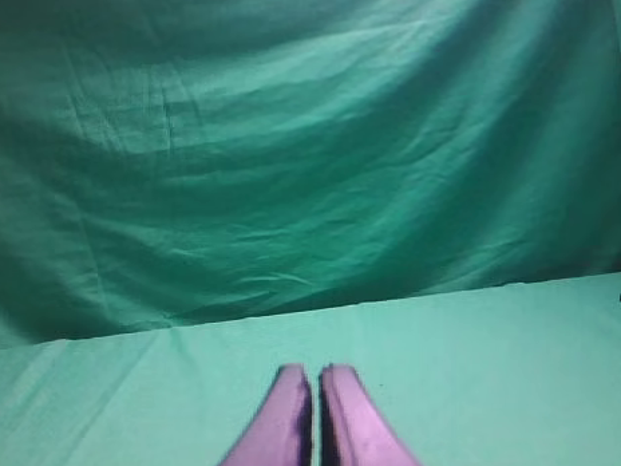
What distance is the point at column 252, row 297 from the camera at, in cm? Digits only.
73.6
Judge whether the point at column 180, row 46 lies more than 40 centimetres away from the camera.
Yes
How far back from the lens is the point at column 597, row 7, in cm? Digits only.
60.0
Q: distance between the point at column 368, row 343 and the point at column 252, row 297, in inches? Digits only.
6.6
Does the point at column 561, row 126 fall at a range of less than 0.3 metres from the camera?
No
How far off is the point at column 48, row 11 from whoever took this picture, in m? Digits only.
0.639
